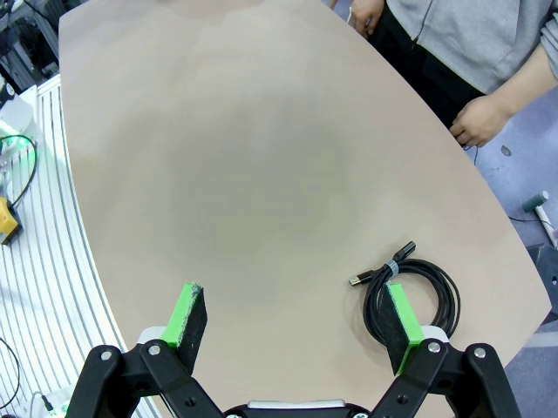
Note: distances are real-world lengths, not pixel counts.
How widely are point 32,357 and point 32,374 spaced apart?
3.6cm

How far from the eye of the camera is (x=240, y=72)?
1.653ft

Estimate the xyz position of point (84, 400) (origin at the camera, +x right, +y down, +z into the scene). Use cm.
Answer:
(-5.4, 5.0, 6.3)

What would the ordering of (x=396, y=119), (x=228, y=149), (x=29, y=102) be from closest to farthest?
(x=228, y=149)
(x=396, y=119)
(x=29, y=102)

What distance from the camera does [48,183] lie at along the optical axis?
57.9 cm

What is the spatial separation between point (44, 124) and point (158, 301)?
650 millimetres

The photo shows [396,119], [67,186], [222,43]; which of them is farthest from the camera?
[67,186]

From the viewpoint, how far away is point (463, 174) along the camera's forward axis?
17.75 inches

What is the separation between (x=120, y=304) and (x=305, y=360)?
249 mm

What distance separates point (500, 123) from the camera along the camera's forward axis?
0.494 metres

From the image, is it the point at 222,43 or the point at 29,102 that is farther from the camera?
the point at 29,102

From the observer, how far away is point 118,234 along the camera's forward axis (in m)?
0.399

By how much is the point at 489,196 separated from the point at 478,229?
0.070 meters

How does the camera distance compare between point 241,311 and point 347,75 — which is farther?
point 347,75

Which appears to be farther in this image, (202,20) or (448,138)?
(202,20)

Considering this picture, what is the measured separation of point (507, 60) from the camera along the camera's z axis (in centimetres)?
42.0

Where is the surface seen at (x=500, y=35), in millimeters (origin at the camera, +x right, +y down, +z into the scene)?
(392, -324, 390)

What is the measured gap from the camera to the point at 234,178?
43.3 centimetres

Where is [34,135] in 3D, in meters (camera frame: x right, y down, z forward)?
(-0.651, -0.214, 0.625)

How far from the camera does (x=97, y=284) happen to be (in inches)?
20.16

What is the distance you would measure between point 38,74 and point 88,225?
191.9cm

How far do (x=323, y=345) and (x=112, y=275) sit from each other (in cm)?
29.3

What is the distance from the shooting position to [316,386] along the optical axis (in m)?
0.343
